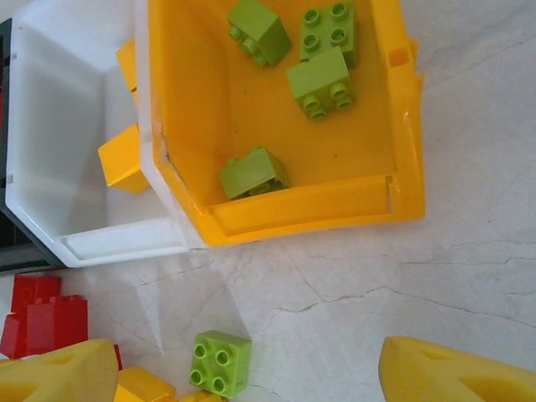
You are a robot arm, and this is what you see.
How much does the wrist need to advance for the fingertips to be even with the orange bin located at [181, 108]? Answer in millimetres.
136 mm from the fingertips.
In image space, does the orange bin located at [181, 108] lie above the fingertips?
Yes.
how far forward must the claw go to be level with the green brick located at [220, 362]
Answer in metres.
Estimated 0.088 m.
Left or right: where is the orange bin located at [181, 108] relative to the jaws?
Left!
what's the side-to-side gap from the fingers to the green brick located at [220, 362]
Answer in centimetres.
1.4 cm left to line up with the green brick located at [220, 362].
